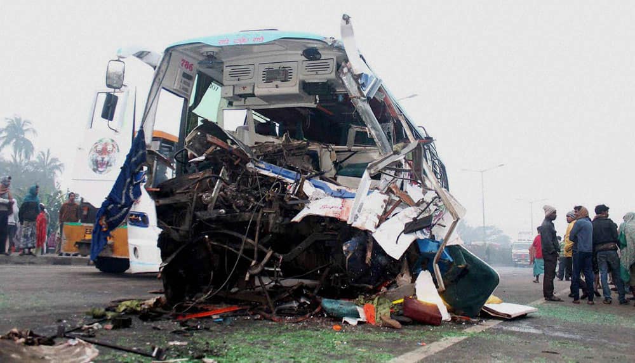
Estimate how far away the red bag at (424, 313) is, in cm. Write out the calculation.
Edges: (402, 306), (442, 318)
True size ≈ 36.8 cm
Size in pixels = √((442 − 402)² + (318 − 306)²) = 42 px
Focal length ≈ 520 px
Distance = focal length × true size ÷ size in pixels = 520 × 36.8 ÷ 42 = 455.6 cm
